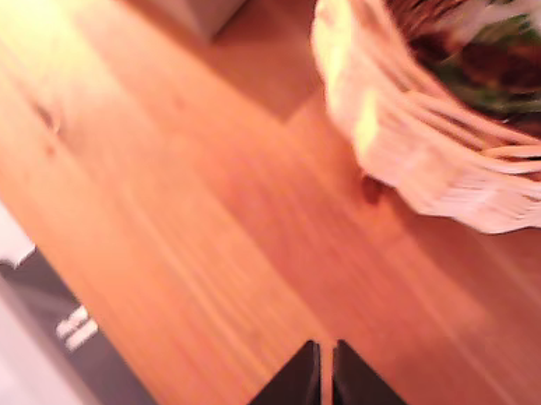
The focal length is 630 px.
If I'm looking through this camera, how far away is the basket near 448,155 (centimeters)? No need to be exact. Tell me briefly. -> The basket near 448,155 is at a depth of 21 centimeters.
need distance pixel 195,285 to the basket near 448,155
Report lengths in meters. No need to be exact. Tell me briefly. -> Measured point to point, pixel 195,285 and the basket near 448,155 are 0.16 meters apart.
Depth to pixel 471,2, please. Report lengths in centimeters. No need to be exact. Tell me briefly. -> Relative to the camera, pixel 471,2 sits at a depth of 29 centimeters.
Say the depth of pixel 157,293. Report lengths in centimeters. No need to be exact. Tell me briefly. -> The camera is separated from pixel 157,293 by 33 centimeters.
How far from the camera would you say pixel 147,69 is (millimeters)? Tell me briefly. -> Relative to the camera, pixel 147,69 sits at a depth of 355 millimeters.
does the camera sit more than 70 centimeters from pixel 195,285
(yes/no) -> no
